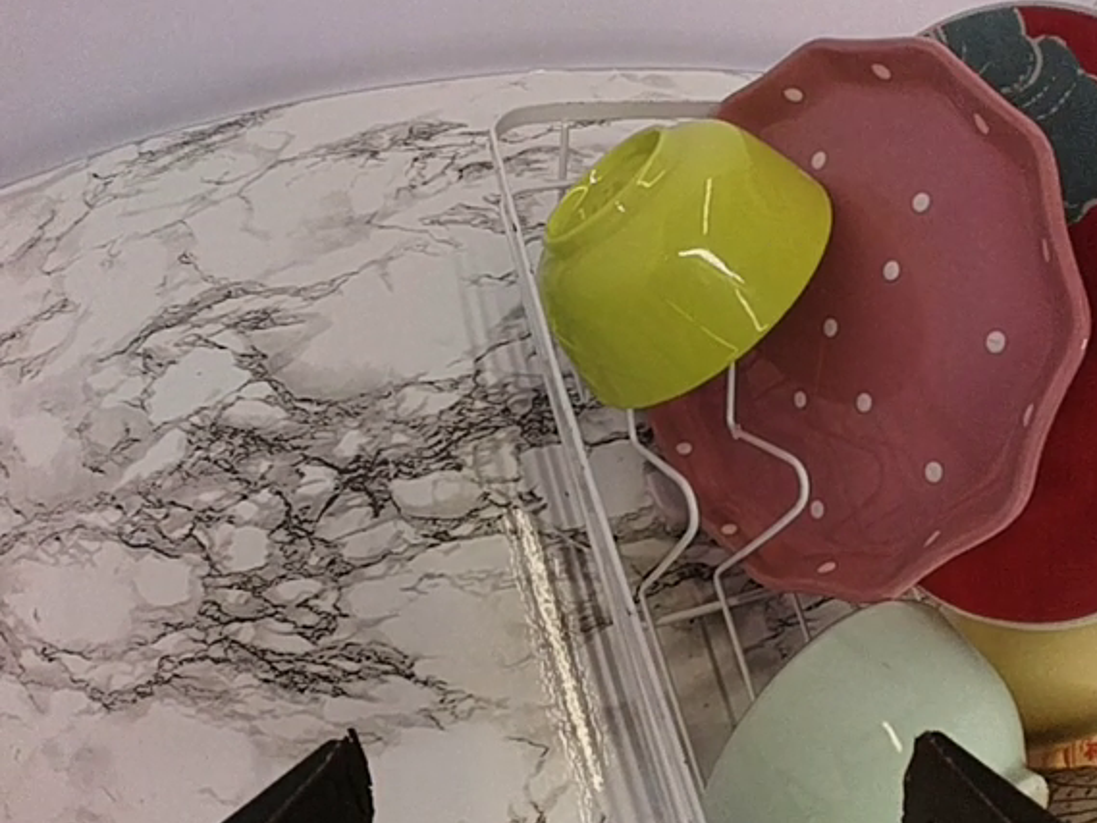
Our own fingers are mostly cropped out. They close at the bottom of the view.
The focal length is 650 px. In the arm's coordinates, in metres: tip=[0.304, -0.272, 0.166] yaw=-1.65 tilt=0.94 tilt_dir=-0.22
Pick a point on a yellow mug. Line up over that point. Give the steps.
Yellow mug: pixel (1076, 681)
Going straight down, the gripper lands at: (563, 774)
Offset right in the picture: about 0.166 m
Offset up in the picture: about 0.014 m
Picture right, in the arm's axes = (cos(yaw), sin(yaw)) = (cos(-1.65), sin(-1.65)) = (-0.079, -0.997)
Picture up, in the arm's axes = (-sin(yaw), cos(yaw)) = (0.997, -0.079)
Move = offset right * picture right + offset up * picture up = 0.166 * (-0.079, -0.997) + 0.014 * (0.997, -0.079) = (0.001, -0.167) m
Target = tip + move = (0.304, -0.272) + (0.001, -0.167) = (0.305, -0.439) m
Length of the move = sqrt(0.001^2 + (-0.167)^2) = 0.167 m
Lined up before moving (within 0.02 m)? 0.167 >= 0.02, so no
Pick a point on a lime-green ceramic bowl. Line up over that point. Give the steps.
Lime-green ceramic bowl: pixel (687, 239)
Going straight down, the gripper lands at: (563, 774)
Offset right in the picture: about 0.022 m
Offset up in the picture: about 0.143 m
Picture right, in the arm's axes = (cos(yaw), sin(yaw)) = (cos(-1.65), sin(-1.65)) = (-0.079, -0.997)
Picture up, in the arm's axes = (-sin(yaw), cos(yaw)) = (0.997, -0.079)
Move = offset right * picture right + offset up * picture up = 0.022 * (-0.079, -0.997) + 0.143 * (0.997, -0.079) = (0.141, -0.033) m
Target = tip + move = (0.304, -0.272) + (0.141, -0.033) = (0.445, -0.305) m
Length of the move = sqrt(0.141^2 + (-0.033)^2) = 0.145 m
Lined up before moving (within 0.02 m)? 0.145 >= 0.02, so no
